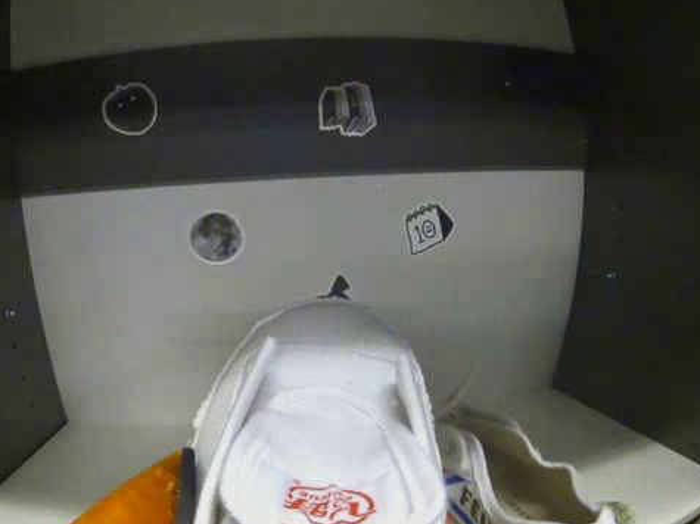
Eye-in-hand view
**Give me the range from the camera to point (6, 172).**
11.3 inches

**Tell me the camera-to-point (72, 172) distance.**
12.5 inches

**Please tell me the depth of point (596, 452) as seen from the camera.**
12.6 inches

